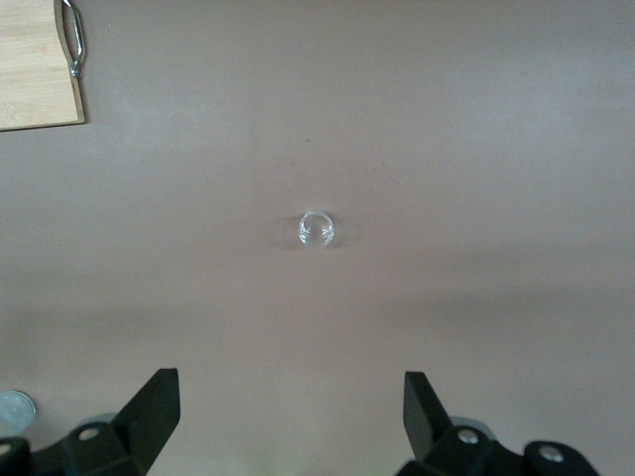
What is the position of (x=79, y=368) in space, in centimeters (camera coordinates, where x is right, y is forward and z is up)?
(-39.4, 62.3, -21.1)

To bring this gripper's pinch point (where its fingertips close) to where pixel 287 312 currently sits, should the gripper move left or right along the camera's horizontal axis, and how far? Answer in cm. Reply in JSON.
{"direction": "left", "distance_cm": 4.1}

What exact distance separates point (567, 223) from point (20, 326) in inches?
34.20

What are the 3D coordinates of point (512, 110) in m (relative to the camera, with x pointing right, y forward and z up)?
(0.274, 0.542, 0.184)

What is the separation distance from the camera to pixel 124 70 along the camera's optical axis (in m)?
0.54

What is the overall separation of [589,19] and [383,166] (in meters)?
0.34

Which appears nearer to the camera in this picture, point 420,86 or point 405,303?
point 420,86

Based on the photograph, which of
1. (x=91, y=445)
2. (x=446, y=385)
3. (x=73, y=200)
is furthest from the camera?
(x=446, y=385)

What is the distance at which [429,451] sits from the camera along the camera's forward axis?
10.9 cm

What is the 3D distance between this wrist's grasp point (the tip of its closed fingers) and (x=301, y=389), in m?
0.50

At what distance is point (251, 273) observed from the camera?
59.1cm

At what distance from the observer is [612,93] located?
0.54m

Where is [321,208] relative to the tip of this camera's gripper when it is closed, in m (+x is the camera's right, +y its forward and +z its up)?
(0.014, 0.407, 0.106)

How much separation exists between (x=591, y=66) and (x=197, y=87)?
552mm

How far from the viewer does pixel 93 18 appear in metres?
0.52

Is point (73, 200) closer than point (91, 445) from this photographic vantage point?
No

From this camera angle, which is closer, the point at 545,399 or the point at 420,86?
the point at 420,86

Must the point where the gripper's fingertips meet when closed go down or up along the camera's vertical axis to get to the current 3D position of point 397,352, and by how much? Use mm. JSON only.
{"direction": "down", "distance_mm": 121}

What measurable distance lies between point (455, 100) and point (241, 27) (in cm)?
31.5

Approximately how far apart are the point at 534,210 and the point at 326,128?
0.33 meters

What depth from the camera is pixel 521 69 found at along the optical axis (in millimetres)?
532

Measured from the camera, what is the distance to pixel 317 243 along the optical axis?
581mm

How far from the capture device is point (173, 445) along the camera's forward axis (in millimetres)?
649

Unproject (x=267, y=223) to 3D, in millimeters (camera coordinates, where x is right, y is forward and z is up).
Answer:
(-79, 576, 24)

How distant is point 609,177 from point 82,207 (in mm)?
784

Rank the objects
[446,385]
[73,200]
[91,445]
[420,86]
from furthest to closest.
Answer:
[446,385]
[73,200]
[420,86]
[91,445]

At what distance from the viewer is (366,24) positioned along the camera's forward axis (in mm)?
522
